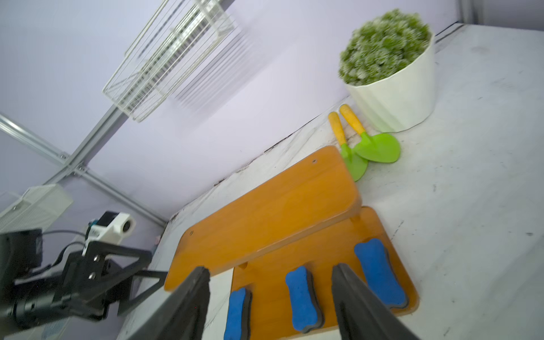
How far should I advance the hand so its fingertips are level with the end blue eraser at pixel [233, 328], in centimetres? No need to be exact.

10 cm.

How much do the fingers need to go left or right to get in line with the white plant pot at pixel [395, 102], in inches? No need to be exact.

Right 8 in.

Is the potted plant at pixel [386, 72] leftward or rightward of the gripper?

Right.

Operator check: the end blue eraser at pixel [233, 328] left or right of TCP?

Left.

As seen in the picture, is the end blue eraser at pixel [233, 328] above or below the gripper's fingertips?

Below.

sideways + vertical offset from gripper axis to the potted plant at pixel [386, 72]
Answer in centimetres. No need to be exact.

Right 18 cm, up 8 cm.

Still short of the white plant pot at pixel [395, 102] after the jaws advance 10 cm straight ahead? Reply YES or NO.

YES.

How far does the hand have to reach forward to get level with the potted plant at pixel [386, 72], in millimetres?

268 mm.

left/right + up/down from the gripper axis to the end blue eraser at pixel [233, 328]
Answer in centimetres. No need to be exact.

Left 6 cm, down 26 cm.

